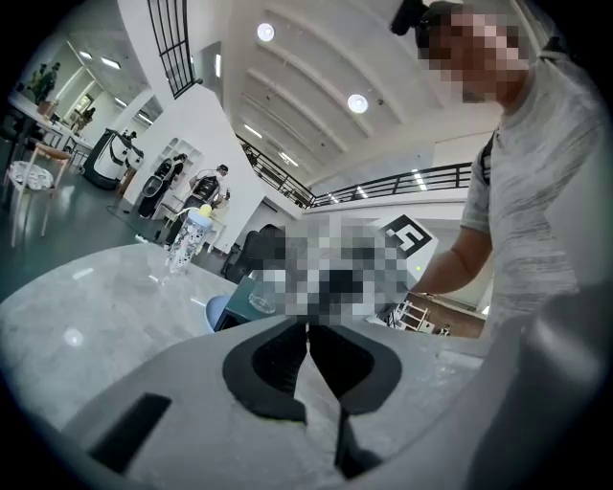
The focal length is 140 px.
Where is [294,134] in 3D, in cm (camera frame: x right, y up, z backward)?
(-59.6, 486.0, -580.6)

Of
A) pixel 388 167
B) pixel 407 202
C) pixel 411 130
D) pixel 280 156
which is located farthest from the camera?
pixel 280 156

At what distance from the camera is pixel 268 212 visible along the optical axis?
569.1 cm

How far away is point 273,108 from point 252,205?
4.890 m

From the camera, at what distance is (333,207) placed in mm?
3945

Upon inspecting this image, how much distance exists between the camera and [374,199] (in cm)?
270.8

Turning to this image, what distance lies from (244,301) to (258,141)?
8.667 meters

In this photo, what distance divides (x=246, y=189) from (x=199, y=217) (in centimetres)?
372.4

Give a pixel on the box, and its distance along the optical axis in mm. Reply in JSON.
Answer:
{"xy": [240, 302], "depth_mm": 299}

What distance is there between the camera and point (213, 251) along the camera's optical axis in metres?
3.289

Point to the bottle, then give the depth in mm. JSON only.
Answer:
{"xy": [187, 239], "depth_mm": 355}

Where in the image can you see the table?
(87,316)

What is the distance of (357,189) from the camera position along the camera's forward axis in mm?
4071

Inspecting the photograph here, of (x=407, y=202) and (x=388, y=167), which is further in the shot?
(x=388, y=167)

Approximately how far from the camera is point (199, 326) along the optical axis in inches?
9.86

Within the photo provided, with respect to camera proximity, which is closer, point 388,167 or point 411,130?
point 411,130

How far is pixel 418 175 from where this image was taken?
2484 millimetres

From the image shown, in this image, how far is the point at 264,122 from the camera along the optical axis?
18.673ft

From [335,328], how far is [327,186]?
7852mm

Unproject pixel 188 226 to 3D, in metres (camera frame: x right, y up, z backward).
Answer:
(-0.356, 0.037, -0.356)
